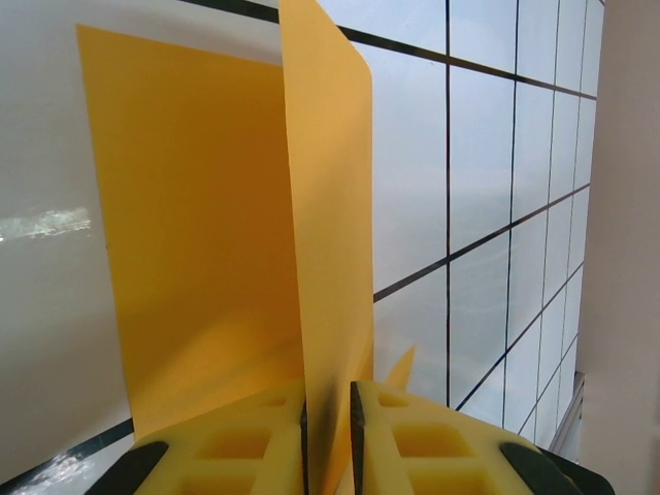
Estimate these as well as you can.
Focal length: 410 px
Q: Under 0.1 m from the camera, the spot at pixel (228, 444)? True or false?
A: true
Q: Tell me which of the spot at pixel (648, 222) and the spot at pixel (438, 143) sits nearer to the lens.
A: spot at pixel (438, 143)
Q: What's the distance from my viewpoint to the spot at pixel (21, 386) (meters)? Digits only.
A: 0.080
